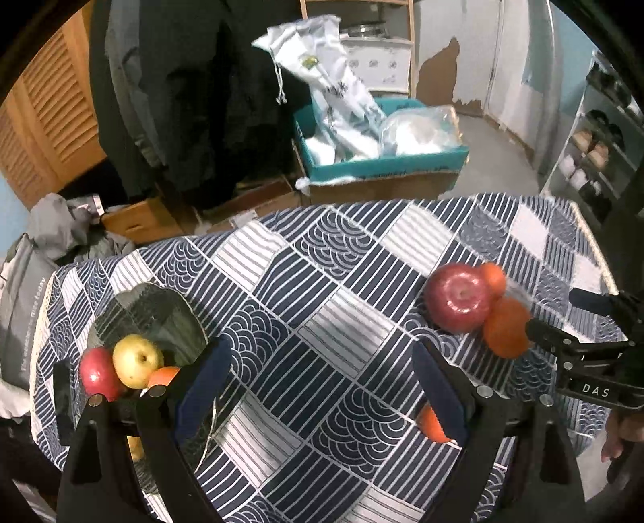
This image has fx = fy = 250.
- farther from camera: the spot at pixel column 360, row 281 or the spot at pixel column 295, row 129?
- The spot at pixel column 295, row 129.
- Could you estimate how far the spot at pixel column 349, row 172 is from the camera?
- Approximately 419 millimetres.
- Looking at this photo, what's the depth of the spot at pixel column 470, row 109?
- Approximately 1227 millimetres.
